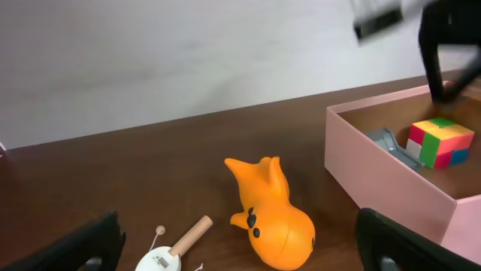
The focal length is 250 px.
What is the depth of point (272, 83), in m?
0.61
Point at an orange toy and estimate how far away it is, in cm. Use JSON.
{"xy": [278, 225], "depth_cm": 22.3}
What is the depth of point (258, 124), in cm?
53.5
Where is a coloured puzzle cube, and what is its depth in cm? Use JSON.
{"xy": [440, 139], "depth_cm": 31.8}
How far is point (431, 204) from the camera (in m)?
0.19
